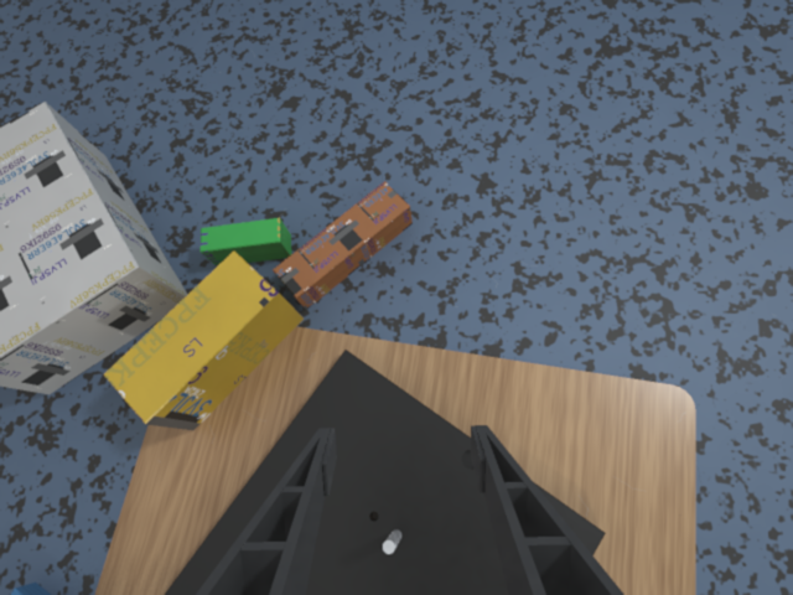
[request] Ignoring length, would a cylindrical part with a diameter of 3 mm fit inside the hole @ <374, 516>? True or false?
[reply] true
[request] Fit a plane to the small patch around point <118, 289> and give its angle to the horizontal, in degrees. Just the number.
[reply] 89
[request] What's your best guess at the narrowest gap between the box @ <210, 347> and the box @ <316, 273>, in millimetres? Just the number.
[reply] 6
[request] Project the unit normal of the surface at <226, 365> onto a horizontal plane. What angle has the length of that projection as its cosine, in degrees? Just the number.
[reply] 0
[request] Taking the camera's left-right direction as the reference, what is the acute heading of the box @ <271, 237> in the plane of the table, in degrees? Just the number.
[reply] 6
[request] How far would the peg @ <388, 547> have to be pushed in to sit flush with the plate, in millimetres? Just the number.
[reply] 46
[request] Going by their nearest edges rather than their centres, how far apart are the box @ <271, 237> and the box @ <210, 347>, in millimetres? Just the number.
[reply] 19
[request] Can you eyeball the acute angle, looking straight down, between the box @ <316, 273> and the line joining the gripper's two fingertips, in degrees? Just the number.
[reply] 39
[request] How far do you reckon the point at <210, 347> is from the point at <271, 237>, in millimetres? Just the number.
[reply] 99
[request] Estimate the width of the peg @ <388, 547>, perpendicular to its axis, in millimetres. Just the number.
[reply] 7
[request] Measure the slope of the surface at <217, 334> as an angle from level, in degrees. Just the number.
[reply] 0
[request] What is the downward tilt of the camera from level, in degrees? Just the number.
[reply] 71
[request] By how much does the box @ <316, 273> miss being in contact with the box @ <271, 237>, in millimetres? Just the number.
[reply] 14
